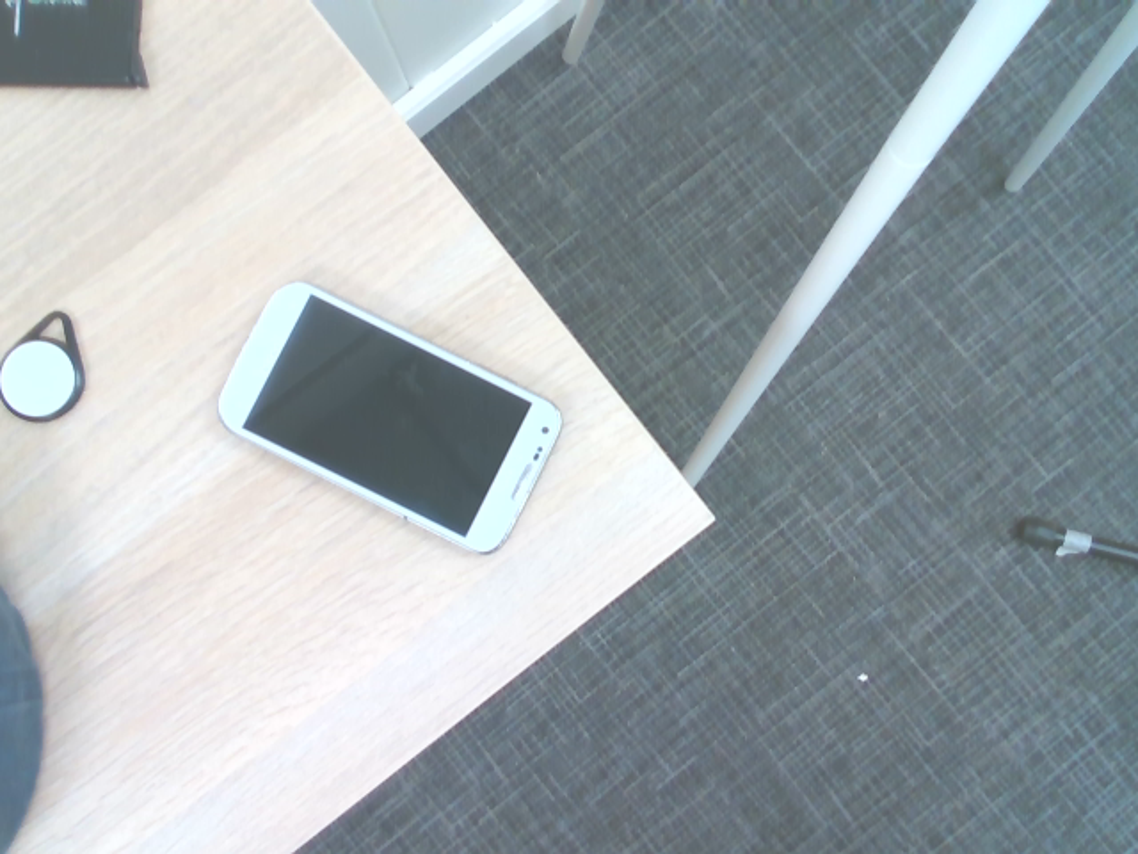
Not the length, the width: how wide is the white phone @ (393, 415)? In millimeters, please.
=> 63 millimeters
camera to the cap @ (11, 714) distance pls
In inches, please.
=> 15.4 inches
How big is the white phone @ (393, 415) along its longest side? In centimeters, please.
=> 12.1 centimeters
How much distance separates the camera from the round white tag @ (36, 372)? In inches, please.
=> 16.3 inches
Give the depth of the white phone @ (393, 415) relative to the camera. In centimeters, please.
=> 40.6 centimeters
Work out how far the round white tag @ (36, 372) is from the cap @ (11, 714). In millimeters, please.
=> 126 millimeters
